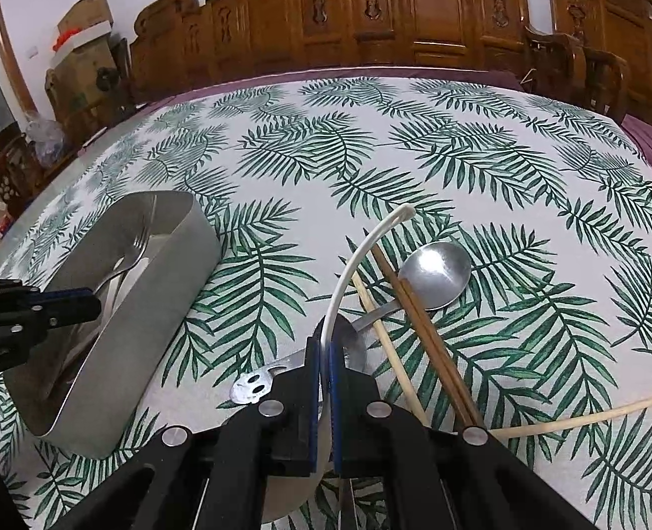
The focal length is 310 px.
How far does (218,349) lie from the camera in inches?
7.26

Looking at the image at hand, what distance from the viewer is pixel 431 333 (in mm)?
163

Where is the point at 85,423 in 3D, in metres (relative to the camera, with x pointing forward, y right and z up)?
(0.120, -0.140, -0.091)

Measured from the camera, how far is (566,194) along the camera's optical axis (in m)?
0.227

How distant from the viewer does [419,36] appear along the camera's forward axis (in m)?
0.874

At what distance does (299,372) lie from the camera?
99mm

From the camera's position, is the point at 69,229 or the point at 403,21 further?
the point at 403,21

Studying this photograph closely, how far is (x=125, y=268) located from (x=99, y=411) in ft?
0.515

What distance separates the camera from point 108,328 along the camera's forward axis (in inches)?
5.54

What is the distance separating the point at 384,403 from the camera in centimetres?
8.0

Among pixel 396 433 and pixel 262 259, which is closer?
pixel 396 433

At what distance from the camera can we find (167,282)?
185mm

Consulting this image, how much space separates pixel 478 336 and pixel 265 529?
15.7 centimetres

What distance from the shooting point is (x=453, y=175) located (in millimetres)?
264

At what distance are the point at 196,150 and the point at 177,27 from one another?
1467mm

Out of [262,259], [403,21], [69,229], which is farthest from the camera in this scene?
[403,21]

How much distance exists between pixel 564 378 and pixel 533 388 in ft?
0.075

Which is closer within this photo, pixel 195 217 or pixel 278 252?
pixel 195 217

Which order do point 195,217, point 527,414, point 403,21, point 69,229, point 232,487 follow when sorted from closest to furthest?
1. point 232,487
2. point 527,414
3. point 195,217
4. point 69,229
5. point 403,21

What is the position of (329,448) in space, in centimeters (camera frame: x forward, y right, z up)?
(11.1, 0.2, -7.6)

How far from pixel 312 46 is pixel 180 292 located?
4.108ft

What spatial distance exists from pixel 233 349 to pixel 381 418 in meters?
0.131

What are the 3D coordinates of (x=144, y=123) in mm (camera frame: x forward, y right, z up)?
(665, -488, 385)
